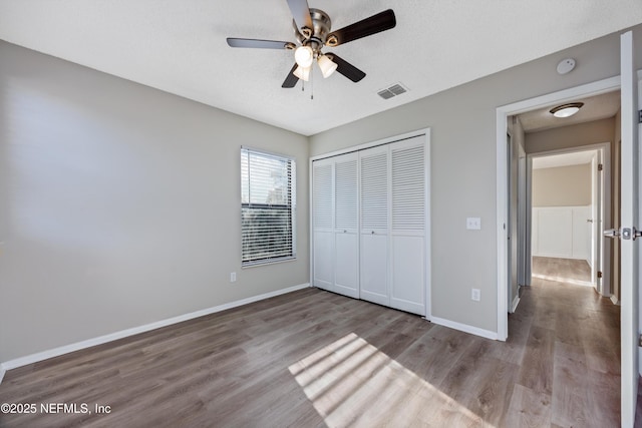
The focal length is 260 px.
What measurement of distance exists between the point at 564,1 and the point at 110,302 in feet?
14.2

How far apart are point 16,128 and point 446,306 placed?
168 inches

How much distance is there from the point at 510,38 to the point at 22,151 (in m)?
4.02

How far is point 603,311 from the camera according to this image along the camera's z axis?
3047 millimetres

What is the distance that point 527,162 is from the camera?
13.8 ft

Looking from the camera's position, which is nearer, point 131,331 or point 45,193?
point 45,193

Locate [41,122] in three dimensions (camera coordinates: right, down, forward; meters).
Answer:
(-2.37, -0.78, 2.17)

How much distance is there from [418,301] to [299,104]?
9.12ft

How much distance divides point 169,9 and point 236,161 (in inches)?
72.2

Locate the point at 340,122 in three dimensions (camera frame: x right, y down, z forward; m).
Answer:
(0.29, -1.36, 3.79)

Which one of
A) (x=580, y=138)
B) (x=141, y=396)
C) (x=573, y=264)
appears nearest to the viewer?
(x=141, y=396)

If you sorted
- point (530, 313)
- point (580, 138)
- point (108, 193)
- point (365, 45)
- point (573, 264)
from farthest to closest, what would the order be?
1. point (573, 264)
2. point (580, 138)
3. point (530, 313)
4. point (108, 193)
5. point (365, 45)

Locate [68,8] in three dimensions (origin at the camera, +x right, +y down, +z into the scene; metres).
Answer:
(-1.70, -1.38, 1.72)

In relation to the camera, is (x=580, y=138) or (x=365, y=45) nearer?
(x=365, y=45)

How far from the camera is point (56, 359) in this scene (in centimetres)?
216

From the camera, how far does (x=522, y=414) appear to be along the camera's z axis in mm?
1529

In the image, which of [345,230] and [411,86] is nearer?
[411,86]

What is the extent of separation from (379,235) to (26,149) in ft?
11.7

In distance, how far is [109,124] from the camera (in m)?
2.48

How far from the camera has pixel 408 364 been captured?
2.06 m

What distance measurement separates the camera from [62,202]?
224 centimetres

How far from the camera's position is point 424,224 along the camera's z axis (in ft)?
9.73

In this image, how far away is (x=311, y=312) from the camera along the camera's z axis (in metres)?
3.18
